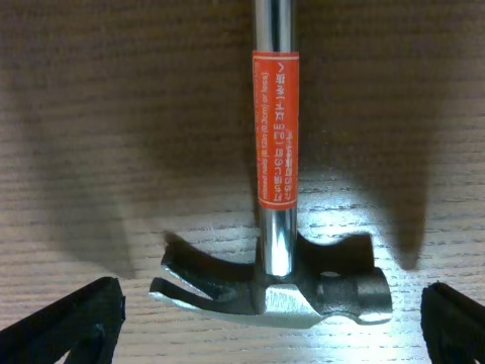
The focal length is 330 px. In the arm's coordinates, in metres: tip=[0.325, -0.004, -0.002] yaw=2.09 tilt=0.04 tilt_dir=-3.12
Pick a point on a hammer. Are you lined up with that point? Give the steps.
Hammer: at (302, 286)
Going straight down, the gripper lands at: (270, 298)
Gap right in the picture ≈ 0.008 m
Gap up in the picture ≈ 0.007 m
Picture right, in the arm's axes = (cos(yaw), sin(yaw)) = (cos(2.09), sin(2.09)) = (-0.496, 0.868)
Picture up, in the arm's axes = (-sin(yaw), cos(yaw)) = (-0.868, -0.496)
Move = gap right × picture right + gap up × picture up = 0.008 × (-0.496, 0.868) + 0.007 × (-0.868, -0.496) = (-0.010, 0.003) m
Target = tip + move = (0.325, -0.004) + (-0.010, 0.003) = (0.315, -0.001) m
Length of the move = √((-0.010)² + 0.003²) = 0.010 m
Lined up (within 0.02 m)? 0.010 < 0.02, so yes
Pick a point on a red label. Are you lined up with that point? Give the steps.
Red label: at (275, 67)
Going straight down, the gripper lands at: (270, 298)
Gap right in the picture ≈ 0.000 m
Gap up in the picture ≈ 0.063 m
Picture right, in the arm's axes = (cos(yaw), sin(yaw)) = (cos(2.09), sin(2.09)) = (-0.496, 0.868)
Picture up, in the arm's axes = (-sin(yaw), cos(yaw)) = (-0.868, -0.496)
Move = gap right × picture right + gap up × picture up = 0.000 × (-0.496, 0.868) + 0.063 × (-0.868, -0.496) = (-0.055, -0.031) m
Target = tip + move = (0.325, -0.004) + (-0.055, -0.031) = (0.270, -0.035) m
Length of the move = √((-0.055)² + (-0.031)²) = 0.063 m
Lined up (within 0.02 m)? 0.063 ≥ 0.02, so no
